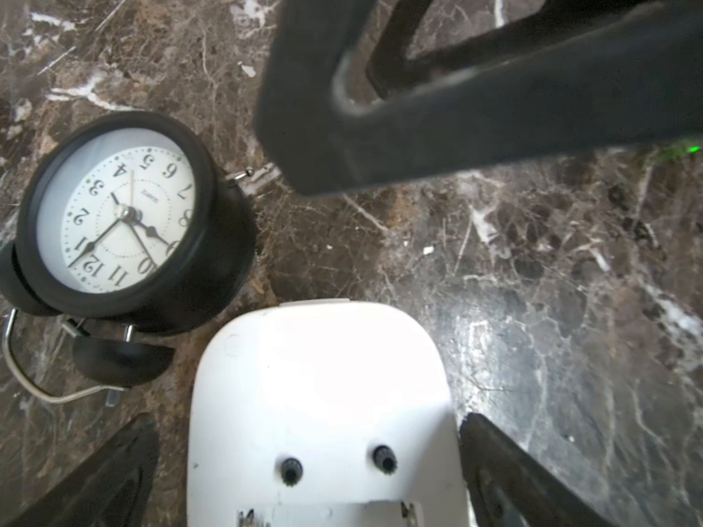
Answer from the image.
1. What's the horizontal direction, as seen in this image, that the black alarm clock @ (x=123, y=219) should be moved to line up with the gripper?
right
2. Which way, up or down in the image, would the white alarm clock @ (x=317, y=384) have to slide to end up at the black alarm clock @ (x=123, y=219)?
up
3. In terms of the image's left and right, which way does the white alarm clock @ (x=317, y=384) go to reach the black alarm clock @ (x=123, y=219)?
left
